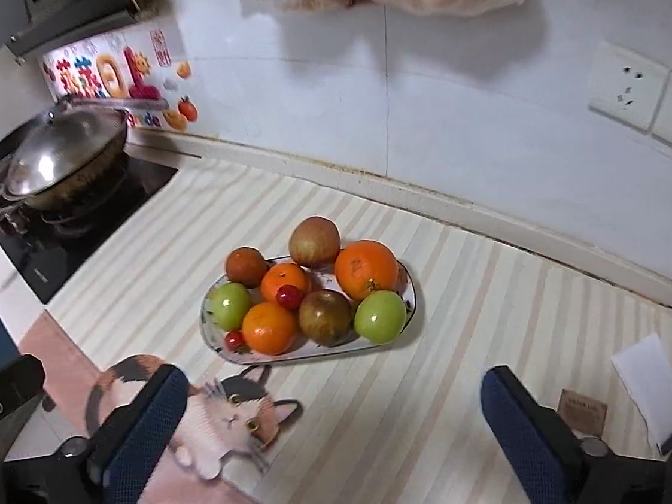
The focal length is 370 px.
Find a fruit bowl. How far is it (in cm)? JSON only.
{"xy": [350, 345], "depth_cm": 43.5}
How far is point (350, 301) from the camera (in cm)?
45.7
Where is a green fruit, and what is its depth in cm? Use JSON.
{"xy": [380, 318], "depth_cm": 39.7}
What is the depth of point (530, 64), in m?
0.341
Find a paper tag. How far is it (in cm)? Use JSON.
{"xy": [582, 412], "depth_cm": 35.3}
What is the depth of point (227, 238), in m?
0.592
